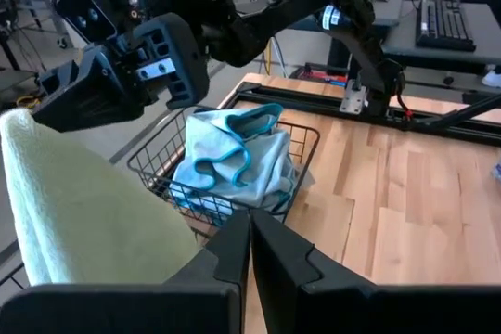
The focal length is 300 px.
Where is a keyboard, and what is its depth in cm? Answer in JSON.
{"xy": [443, 32], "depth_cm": 94.2}
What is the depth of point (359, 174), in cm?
62.9
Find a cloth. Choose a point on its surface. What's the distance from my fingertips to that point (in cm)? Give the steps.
Where the fingertips would meet: at (250, 222), depth ≈ 11.0 cm
Cloth: at (235, 165), depth ≈ 48.6 cm
Ahead = object depth - fingertip depth = 48.6 - 11.0 = 37.6 cm
Right of the fingertips ≈ 1.0 cm
Down from the fingertips ≈ -2.6 cm
Distance = sqrt(ahead^2 + right^2 + down^2) = sqrt(37.6^2 + 1.0^2 + (-2.6)^2) = 37.7 cm
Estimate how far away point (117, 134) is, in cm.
235.1
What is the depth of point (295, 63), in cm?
284.6
